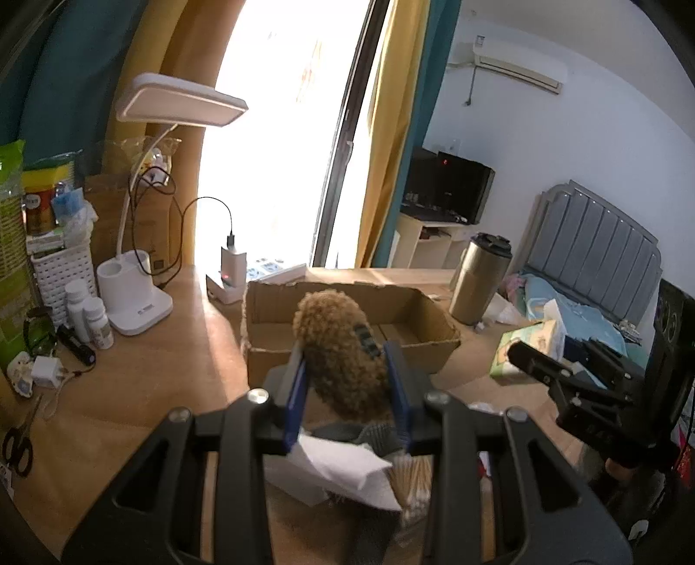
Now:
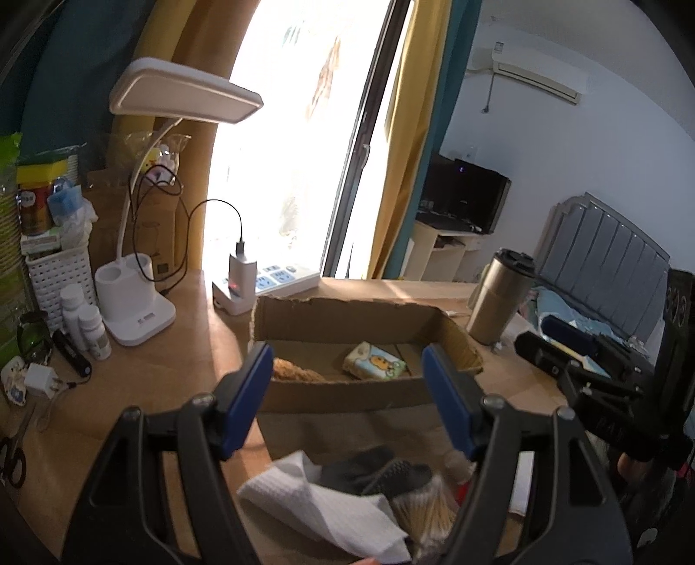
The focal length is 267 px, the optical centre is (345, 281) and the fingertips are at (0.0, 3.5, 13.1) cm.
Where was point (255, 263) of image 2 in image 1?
[245, 254]
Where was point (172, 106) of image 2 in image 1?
[169, 114]
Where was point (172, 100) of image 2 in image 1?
[169, 109]
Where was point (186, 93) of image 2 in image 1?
[181, 102]
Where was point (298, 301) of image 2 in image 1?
[285, 285]
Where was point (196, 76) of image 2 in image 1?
[189, 87]
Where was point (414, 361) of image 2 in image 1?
[396, 341]
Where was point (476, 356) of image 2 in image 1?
[454, 330]
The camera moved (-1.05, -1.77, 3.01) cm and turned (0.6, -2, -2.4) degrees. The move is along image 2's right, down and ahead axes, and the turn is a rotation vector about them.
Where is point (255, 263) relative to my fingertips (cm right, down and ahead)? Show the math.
Match in image 1: (245, 254)
Lens distortion: too large to triangulate
Depth by eye ≈ 34.8 cm
Right of the camera ≈ -12.3 cm
Down from the camera ≈ -2.4 cm
Offset = (right, down, depth) - fingertips = (-12.3, -2.4, 34.8) - (0.0, 3.5, 13.1) = (-12.3, -5.9, 21.7) cm
Between the fingers? no
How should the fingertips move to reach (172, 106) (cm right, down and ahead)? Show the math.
Match in image 1: (169, 114)
Lens distortion: too large to triangulate
Depth by eye ≈ 13.4 cm
Right of the camera ≈ -12.9 cm
Down from the camera ≈ -13.0 cm
Offset = (right, down, depth) - fingertips = (-12.9, -13.0, 13.4) - (0.0, 3.5, 13.1) = (-12.9, -16.5, 0.3) cm
Between the fingers? no
